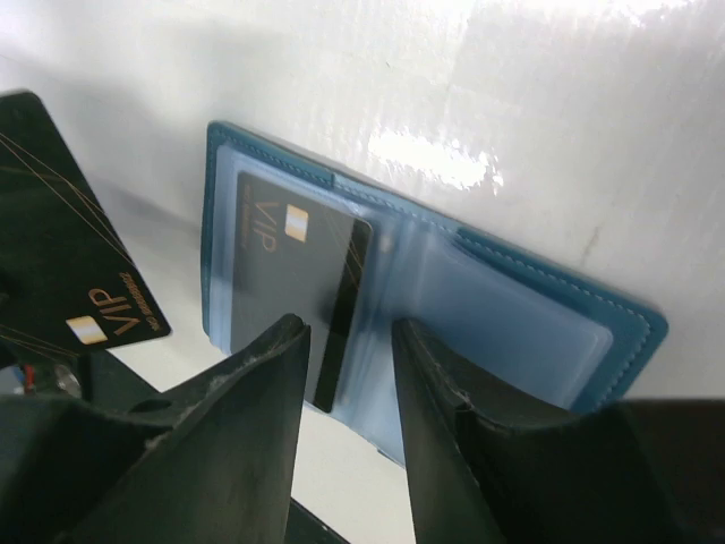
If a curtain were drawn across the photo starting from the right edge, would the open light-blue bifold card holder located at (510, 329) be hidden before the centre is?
Yes
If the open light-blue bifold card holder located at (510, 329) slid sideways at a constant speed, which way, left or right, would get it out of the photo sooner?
Right
